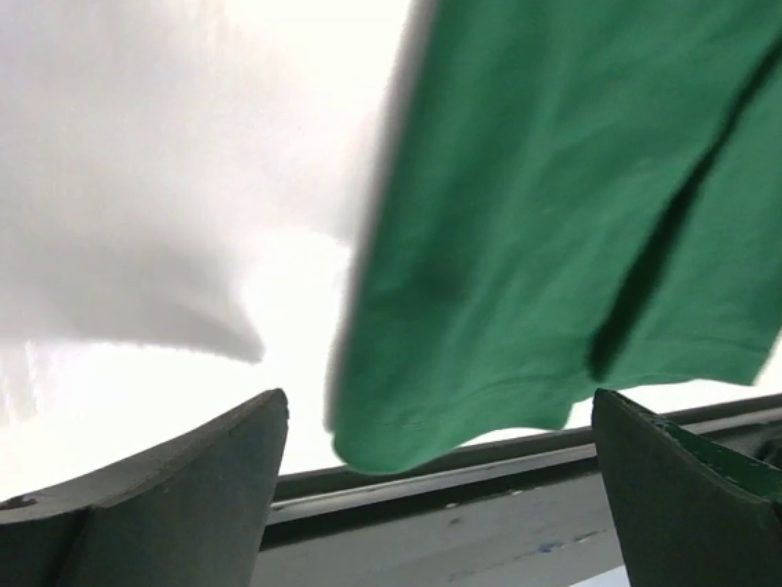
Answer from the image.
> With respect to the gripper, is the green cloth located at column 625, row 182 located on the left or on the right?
right
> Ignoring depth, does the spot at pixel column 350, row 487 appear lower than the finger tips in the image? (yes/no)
yes
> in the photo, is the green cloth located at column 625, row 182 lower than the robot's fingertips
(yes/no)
no
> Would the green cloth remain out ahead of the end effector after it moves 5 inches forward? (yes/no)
no
